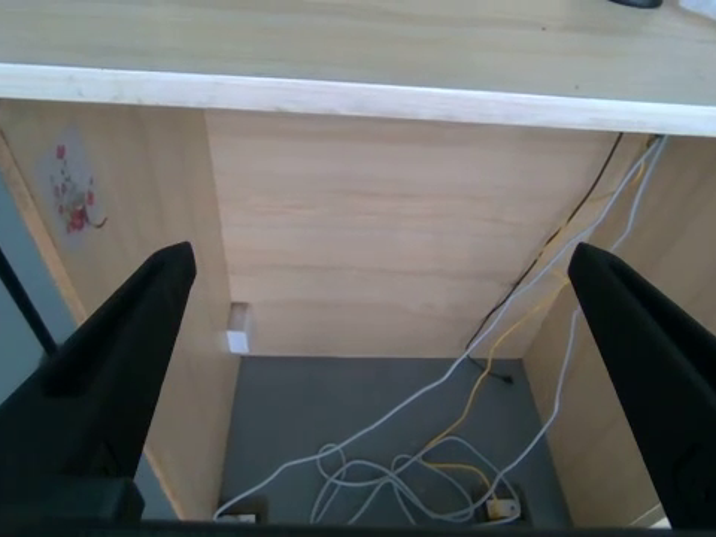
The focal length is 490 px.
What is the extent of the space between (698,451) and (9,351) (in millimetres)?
1457

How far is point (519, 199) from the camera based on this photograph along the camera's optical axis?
0.936 m

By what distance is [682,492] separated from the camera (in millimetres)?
90

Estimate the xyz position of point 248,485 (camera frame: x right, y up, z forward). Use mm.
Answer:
(-230, -460, 1045)

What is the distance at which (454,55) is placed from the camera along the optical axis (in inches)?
11.24

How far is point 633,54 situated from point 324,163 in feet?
1.919

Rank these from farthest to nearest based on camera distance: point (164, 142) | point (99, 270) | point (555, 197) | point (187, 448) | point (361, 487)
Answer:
1. point (361, 487)
2. point (555, 197)
3. point (187, 448)
4. point (164, 142)
5. point (99, 270)

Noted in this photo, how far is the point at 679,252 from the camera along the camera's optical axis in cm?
79.7

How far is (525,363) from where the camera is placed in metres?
1.278

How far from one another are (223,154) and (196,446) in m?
0.476

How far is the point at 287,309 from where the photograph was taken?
111.7 cm

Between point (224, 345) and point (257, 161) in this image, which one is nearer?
point (257, 161)

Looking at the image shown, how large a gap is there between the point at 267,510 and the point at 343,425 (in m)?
0.241

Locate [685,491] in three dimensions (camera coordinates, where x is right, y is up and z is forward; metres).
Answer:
(0.058, -0.040, 0.089)

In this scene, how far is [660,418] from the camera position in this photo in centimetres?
9.6

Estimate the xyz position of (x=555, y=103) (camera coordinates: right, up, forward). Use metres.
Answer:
(0.099, 0.082, 0.251)

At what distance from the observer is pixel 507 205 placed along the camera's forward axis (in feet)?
3.096

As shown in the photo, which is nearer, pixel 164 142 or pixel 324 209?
pixel 164 142

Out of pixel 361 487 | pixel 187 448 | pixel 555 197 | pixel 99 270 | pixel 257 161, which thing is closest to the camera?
pixel 99 270

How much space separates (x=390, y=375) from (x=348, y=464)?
24.3 cm

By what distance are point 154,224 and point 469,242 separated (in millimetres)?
636

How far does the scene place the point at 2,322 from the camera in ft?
4.022

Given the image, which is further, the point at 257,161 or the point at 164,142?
the point at 257,161
